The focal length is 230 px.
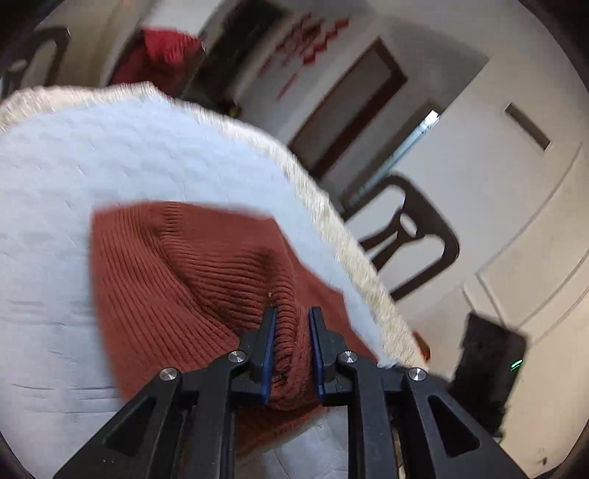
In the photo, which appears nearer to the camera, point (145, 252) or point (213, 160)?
point (145, 252)

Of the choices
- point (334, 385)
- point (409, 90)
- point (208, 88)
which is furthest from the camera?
point (208, 88)

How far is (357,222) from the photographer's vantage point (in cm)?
87.4

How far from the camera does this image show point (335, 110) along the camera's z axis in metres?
2.493

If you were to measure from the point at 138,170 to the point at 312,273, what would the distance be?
250 millimetres

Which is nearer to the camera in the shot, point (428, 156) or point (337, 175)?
point (428, 156)

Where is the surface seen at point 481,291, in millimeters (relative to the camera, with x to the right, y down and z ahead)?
(1122, 223, 970)

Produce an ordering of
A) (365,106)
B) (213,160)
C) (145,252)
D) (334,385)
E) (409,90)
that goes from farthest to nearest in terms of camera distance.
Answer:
1. (365,106)
2. (409,90)
3. (213,160)
4. (145,252)
5. (334,385)

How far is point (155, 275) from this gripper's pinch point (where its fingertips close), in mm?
103

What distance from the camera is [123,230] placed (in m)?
0.154

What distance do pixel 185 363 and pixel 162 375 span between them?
0.060 metres

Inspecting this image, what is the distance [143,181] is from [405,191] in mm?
747

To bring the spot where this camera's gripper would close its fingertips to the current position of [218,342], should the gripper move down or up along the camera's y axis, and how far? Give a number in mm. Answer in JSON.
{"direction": "down", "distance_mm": 21}

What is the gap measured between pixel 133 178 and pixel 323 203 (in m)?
0.351

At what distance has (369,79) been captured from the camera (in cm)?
220.3

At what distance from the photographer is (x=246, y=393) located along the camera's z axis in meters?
0.064

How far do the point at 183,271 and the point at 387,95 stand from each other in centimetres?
323.0

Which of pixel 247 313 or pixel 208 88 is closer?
pixel 247 313

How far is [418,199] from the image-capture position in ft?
2.138

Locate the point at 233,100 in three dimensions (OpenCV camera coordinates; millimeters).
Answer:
(-869, -2333, 2804)

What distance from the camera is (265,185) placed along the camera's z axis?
1.224ft

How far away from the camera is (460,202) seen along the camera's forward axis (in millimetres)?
1042

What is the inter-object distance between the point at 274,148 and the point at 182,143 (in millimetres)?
287

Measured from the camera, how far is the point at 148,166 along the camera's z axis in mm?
231

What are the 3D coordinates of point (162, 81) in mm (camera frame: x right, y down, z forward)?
(-511, -685, 599)

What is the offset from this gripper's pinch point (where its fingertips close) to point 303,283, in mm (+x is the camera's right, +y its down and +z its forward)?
(14, -3, 110)

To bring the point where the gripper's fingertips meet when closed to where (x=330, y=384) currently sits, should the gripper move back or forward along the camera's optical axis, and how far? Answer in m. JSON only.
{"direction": "back", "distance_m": 0.060}
